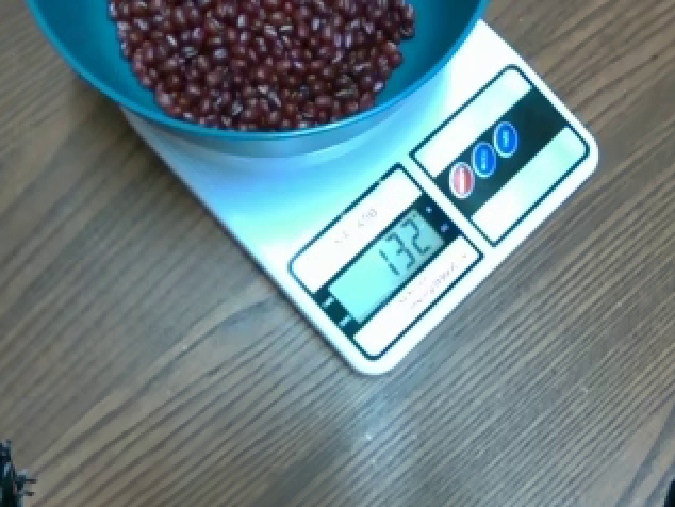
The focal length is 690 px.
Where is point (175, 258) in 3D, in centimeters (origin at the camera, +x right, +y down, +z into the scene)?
(-7.1, 0.2, 30.9)

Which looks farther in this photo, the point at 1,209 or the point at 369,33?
the point at 1,209

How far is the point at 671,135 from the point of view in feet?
1.090

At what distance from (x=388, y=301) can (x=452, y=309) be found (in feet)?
0.113

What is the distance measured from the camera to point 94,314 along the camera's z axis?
30.2cm

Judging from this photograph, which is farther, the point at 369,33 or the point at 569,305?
the point at 569,305

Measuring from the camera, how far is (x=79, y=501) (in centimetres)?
28.5

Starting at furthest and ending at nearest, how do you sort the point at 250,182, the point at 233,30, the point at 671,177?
the point at 671,177 > the point at 250,182 > the point at 233,30

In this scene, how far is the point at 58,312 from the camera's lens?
30.2cm

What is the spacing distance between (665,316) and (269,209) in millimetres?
186

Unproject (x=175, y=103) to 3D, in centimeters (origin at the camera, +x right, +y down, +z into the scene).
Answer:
(-6.3, -5.9, 27.2)

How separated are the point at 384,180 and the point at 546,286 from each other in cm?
8.9

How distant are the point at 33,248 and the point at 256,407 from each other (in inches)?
4.77

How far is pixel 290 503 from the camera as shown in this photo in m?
0.288

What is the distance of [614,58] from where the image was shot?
0.340 m

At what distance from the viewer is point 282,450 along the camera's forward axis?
293 mm

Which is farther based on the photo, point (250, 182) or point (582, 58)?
point (582, 58)

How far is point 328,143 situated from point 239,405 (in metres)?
0.119

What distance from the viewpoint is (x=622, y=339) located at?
0.309 metres

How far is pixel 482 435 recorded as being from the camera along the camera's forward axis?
0.298m

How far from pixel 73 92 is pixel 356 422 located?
199mm

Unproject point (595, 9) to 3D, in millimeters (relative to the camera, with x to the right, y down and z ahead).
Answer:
(132, -125, 346)

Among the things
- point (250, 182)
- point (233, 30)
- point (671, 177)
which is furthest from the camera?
point (671, 177)
